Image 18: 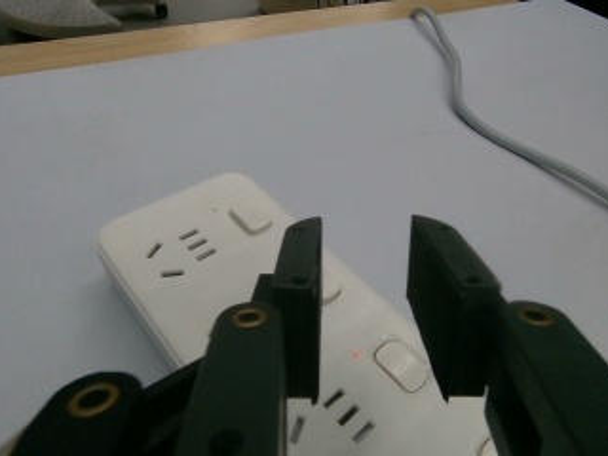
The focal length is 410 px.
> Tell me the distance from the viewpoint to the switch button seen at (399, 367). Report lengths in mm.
134 mm
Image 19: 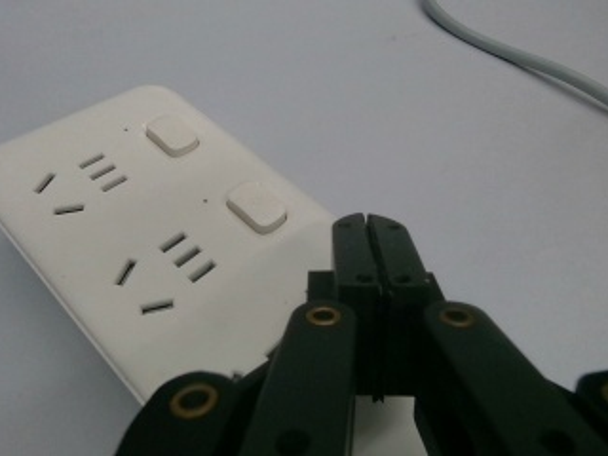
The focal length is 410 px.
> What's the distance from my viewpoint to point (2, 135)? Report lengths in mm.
177 mm
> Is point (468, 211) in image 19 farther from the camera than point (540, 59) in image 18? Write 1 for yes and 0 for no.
0
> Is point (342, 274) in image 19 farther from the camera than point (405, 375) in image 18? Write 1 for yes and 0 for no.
0
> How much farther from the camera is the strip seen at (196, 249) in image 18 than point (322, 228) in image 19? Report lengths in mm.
38 mm
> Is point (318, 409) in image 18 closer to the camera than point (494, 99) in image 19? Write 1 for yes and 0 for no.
1
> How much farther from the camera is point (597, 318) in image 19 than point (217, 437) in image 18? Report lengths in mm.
95 mm
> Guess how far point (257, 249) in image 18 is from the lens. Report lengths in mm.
164 mm
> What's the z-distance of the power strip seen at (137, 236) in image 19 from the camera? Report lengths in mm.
116 mm
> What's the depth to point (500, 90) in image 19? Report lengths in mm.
224 mm
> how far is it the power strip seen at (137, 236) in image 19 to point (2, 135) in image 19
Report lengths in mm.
108 mm
